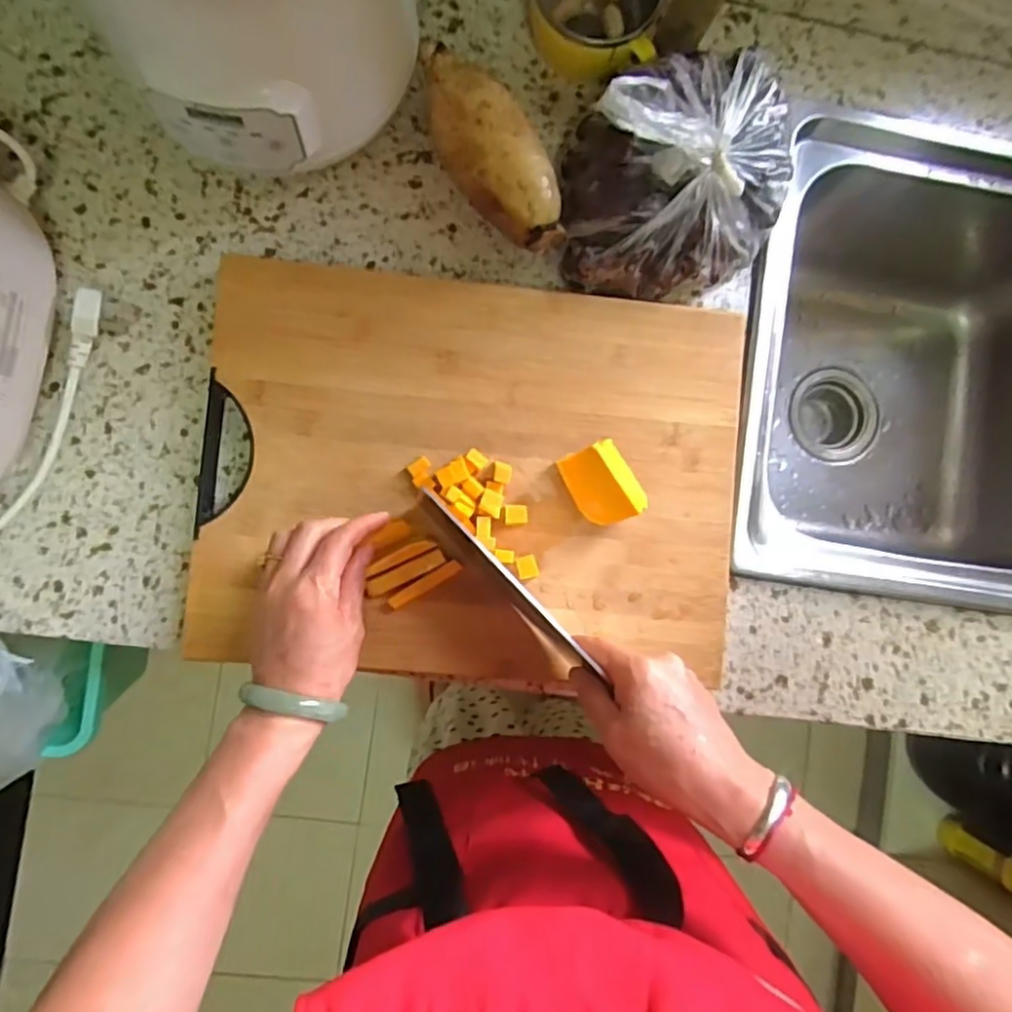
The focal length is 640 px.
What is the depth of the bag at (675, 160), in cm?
45.6
